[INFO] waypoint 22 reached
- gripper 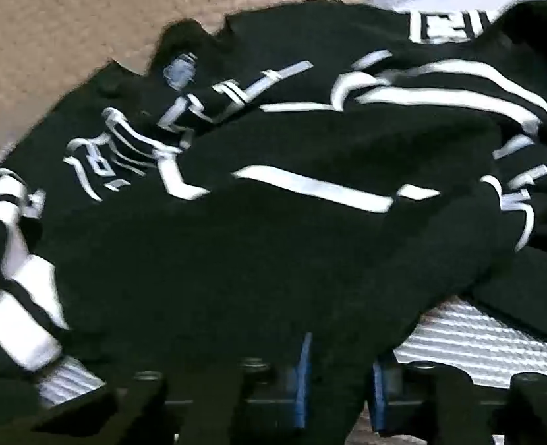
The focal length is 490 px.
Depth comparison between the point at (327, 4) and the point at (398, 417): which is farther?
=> The point at (327, 4)
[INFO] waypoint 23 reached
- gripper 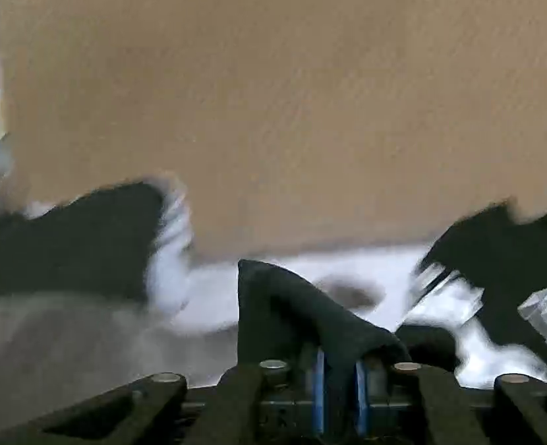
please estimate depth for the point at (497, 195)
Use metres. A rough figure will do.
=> 0.55 metres
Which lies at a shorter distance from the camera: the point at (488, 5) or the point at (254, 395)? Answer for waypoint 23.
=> The point at (254, 395)
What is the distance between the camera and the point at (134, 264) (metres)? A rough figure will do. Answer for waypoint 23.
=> 0.44 metres
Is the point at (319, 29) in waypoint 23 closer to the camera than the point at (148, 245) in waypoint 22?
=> No
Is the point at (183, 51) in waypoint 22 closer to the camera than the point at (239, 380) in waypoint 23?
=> No
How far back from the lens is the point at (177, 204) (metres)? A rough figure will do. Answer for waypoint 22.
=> 0.22 metres
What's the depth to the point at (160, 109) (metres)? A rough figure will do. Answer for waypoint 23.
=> 0.54 metres
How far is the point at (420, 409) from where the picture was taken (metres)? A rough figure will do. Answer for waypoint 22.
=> 0.09 metres
